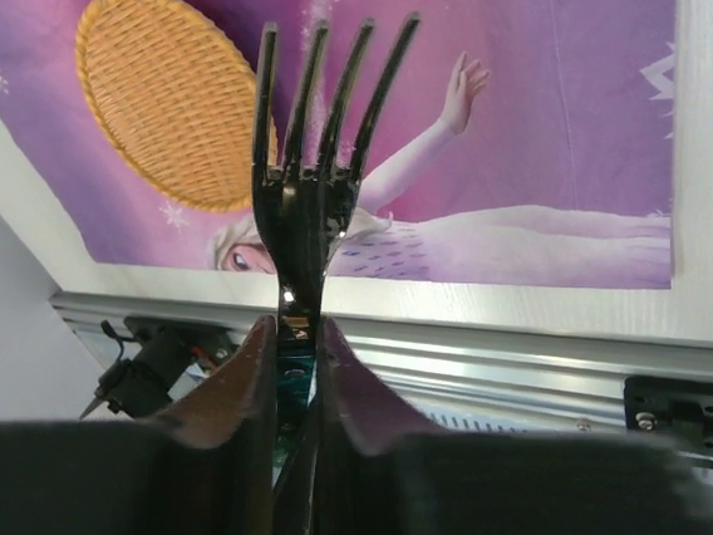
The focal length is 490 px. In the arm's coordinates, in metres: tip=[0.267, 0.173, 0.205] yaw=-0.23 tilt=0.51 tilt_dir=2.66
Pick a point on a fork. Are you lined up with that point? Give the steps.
Fork: pixel (304, 204)
Going straight down, the gripper lands at: (463, 85)
Offset right in the picture ~ -0.002 m
Offset up in the picture ~ 0.040 m (as if seen from straight overhead; perspective puts the point's pixel below the landing spot)
Picture right, in the arm's axes = (cos(yaw), sin(yaw)) = (cos(-0.23), sin(-0.23)) = (0.974, -0.228)
Picture up, in the arm's axes = (-sin(yaw), cos(yaw)) = (0.228, 0.974)
Move = offset right * picture right + offset up * picture up = -0.002 * (0.974, -0.228) + 0.040 * (0.228, 0.974) = (0.007, 0.039) m
Target = tip + move = (0.267, 0.173) + (0.007, 0.039) = (0.274, 0.212) m
Length of the move = sqrt(0.007**2 + 0.039**2) = 0.040 m
Lined up (within 0.02 m)? 0.040 >= 0.02, so no
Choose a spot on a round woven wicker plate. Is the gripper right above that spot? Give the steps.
Round woven wicker plate: pixel (167, 83)
Going straight down, the gripper lands at: (463, 85)
Offset right in the picture ~ -0.212 m
Offset up in the picture ~ -0.042 m
Picture right, in the arm's axes = (cos(yaw), sin(yaw)) = (cos(-0.23), sin(-0.23)) = (0.974, -0.228)
Picture up, in the arm's axes = (-sin(yaw), cos(yaw)) = (0.228, 0.974)
Move = offset right * picture right + offset up * picture up = -0.212 * (0.974, -0.228) + (-0.042) * (0.228, 0.974) = (-0.216, 0.007) m
Target = tip + move = (0.267, 0.173) + (-0.216, 0.007) = (0.051, 0.180) m
Length of the move = sqrt((-0.216)**2 + 0.007**2) = 0.216 m
Lined up (within 0.02 m)? 0.216 >= 0.02, so no
